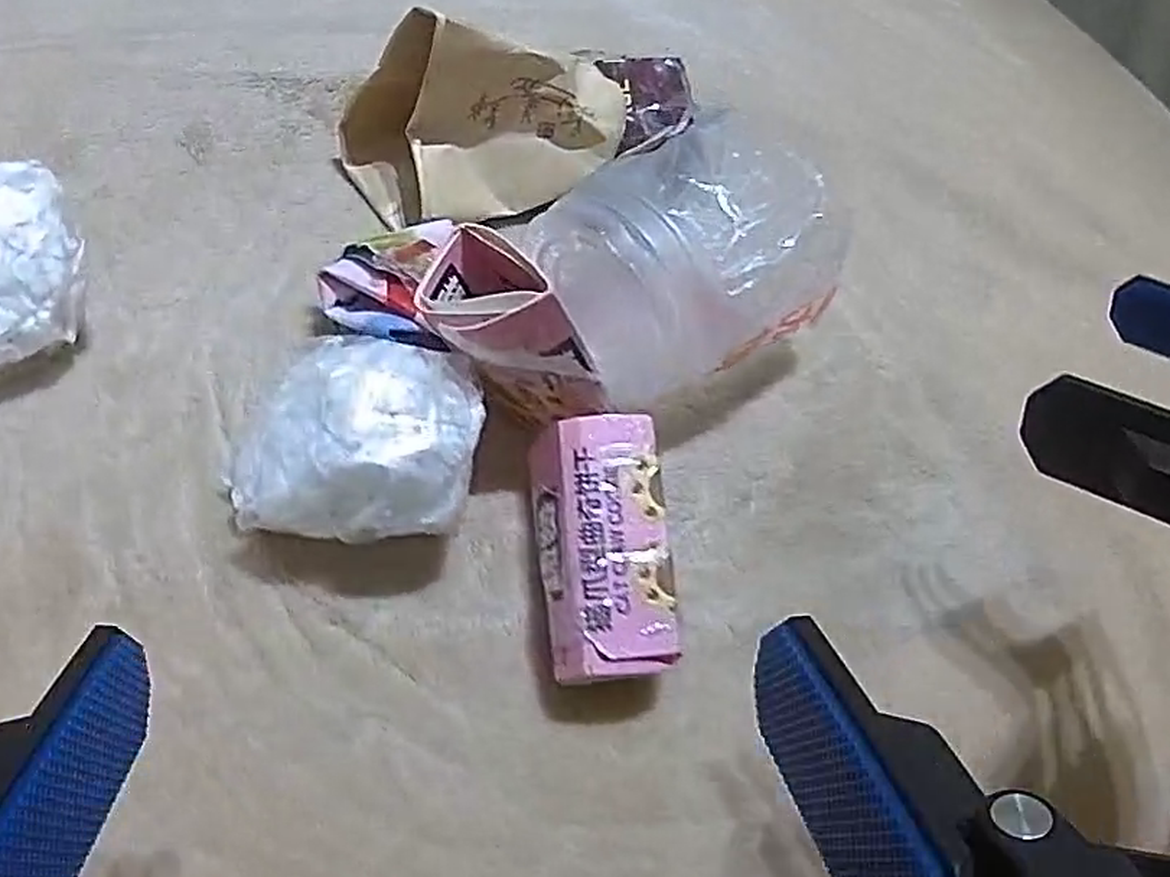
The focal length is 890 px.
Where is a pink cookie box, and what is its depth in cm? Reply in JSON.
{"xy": [600, 527], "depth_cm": 21.1}
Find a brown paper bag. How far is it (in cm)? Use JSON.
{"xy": [465, 123], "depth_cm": 28.8}
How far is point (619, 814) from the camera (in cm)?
20.1
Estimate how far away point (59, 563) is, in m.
0.204
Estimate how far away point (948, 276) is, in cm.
35.8
